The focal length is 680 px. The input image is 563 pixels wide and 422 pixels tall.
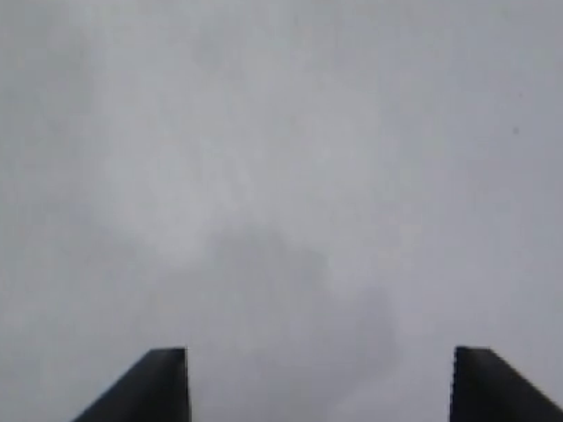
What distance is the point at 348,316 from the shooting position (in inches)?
7.54

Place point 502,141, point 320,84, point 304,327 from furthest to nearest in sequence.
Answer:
point 502,141 > point 320,84 > point 304,327

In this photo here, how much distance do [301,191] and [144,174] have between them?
4.5 centimetres

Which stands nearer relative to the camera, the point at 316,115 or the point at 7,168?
the point at 7,168

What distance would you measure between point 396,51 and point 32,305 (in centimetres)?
13.6

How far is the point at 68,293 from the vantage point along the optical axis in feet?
0.527

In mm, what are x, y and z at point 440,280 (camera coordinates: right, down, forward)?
(49, 22, 209)

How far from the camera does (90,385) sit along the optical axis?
15.8 centimetres

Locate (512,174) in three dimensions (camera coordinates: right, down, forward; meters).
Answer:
(0.080, -0.013, 0.232)

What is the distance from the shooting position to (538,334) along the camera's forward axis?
0.727 ft

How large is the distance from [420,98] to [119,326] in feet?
0.395

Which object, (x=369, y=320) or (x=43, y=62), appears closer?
(x=43, y=62)

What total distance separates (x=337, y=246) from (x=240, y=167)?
0.118 ft

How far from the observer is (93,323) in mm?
161

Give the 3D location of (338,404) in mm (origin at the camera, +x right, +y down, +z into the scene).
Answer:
(16, 53, 184)

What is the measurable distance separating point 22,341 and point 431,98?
0.471 feet

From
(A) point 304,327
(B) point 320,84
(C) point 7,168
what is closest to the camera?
(C) point 7,168

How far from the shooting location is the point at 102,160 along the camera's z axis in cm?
17.2

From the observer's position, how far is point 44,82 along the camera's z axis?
17.0 cm

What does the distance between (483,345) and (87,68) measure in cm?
14.1

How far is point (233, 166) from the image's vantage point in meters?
0.187

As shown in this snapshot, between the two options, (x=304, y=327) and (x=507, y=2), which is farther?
(x=507, y=2)

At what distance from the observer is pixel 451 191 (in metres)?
0.219
